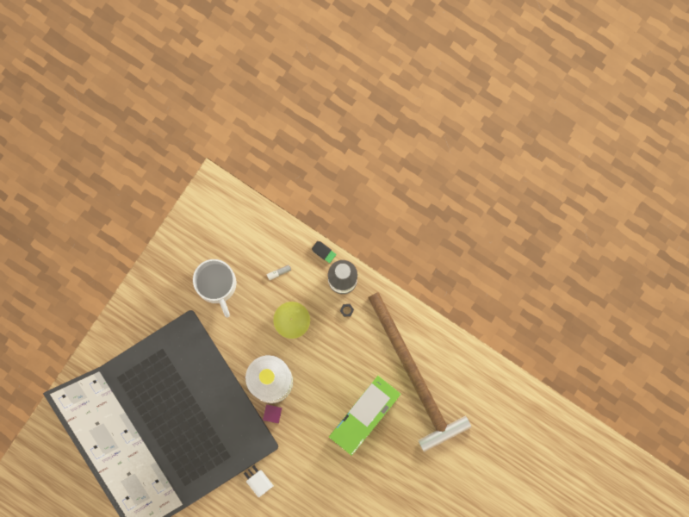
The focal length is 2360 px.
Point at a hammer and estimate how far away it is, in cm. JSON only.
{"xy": [418, 382], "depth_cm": 481.7}
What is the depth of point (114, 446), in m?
4.73
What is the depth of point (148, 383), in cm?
482.9
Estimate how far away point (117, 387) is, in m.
4.83
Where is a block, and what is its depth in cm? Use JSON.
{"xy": [272, 414], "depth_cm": 480.4}
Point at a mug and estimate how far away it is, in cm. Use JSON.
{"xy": [214, 283], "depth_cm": 485.5}
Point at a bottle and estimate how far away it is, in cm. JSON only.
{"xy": [269, 379], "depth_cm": 453.2}
